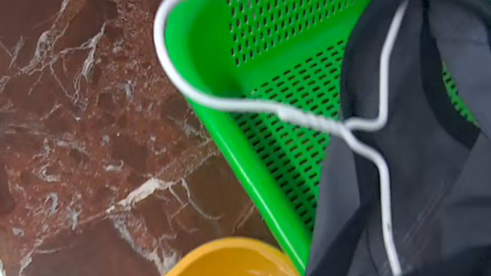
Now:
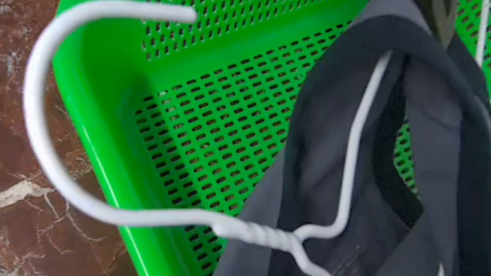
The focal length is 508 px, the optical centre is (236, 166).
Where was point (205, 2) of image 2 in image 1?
[272, 8]
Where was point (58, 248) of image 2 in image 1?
[186, 228]
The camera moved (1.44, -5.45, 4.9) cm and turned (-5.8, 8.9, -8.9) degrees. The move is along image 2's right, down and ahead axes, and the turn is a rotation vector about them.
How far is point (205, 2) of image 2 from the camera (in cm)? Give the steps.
Same point in image 1: (272, 8)
Lens distortion: small, but non-square pixels can throw off triangulation
Estimated depth ≈ 34.3 cm
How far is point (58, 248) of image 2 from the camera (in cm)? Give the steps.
Same point in image 1: (186, 228)
Lens distortion: small, but non-square pixels can throw off triangulation
Estimated depth ≈ 32.5 cm
